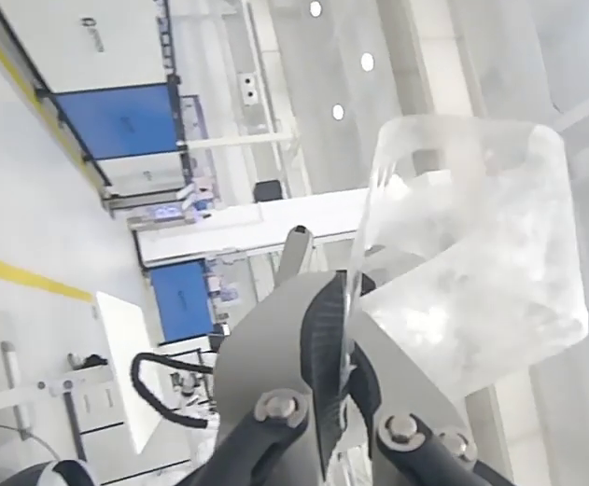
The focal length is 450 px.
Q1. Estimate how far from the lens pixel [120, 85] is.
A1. About 4.05 m.

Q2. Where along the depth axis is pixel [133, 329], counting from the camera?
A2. About 2.05 m.

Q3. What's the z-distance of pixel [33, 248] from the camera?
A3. About 3.04 m.

